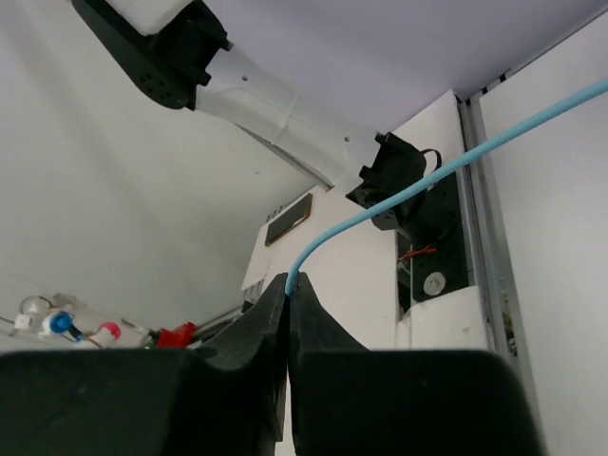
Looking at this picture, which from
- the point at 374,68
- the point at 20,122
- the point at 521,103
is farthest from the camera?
the point at 20,122

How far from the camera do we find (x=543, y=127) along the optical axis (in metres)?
0.436

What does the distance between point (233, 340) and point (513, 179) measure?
0.444 metres

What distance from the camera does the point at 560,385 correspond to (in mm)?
286

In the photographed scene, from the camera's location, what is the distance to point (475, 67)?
594mm

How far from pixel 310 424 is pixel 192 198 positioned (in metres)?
0.979

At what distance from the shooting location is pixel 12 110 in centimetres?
79.2

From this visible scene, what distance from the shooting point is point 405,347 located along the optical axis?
43.1cm

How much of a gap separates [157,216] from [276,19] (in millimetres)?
618

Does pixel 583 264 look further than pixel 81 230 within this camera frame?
No

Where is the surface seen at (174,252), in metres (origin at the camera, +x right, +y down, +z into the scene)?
(-0.392, 0.064, 1.116)

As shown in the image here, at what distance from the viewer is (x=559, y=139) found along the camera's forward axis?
16.11 inches

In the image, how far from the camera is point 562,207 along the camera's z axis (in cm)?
36.3

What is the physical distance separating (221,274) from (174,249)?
0.555 feet

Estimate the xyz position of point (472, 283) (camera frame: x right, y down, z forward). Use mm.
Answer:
(177, 56, 396)

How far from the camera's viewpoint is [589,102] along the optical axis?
404 mm

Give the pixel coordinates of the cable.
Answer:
[429,180]

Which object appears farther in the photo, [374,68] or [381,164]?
[374,68]
